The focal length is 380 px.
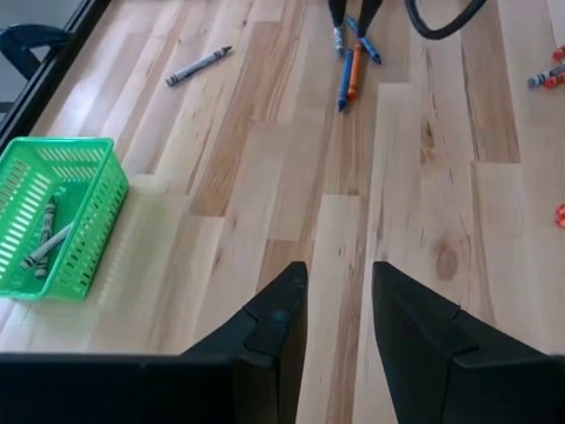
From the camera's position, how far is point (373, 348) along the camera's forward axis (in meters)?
0.279

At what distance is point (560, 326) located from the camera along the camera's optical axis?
0.259m

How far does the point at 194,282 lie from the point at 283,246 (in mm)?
82

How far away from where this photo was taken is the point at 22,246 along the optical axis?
384 mm

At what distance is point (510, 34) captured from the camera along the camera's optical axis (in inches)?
15.98

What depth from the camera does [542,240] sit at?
0.954 feet

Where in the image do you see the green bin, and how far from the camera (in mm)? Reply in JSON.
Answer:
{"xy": [30, 224], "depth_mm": 393}

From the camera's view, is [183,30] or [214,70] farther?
[183,30]

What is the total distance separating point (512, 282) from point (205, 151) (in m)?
0.310

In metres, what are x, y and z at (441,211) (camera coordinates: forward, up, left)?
(0.321, 0.000, -0.138)

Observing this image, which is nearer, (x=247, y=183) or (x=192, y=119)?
(x=247, y=183)

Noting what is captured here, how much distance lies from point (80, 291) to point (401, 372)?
33.0 centimetres

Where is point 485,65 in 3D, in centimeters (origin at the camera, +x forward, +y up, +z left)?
(39.1, 15.6, -21.6)

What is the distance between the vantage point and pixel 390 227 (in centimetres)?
32.3

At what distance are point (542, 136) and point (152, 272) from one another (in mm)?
378

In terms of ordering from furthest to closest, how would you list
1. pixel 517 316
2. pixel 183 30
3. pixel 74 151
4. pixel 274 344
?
pixel 183 30, pixel 74 151, pixel 517 316, pixel 274 344

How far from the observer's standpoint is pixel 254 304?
7.7 centimetres

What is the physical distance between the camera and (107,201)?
1.199 ft
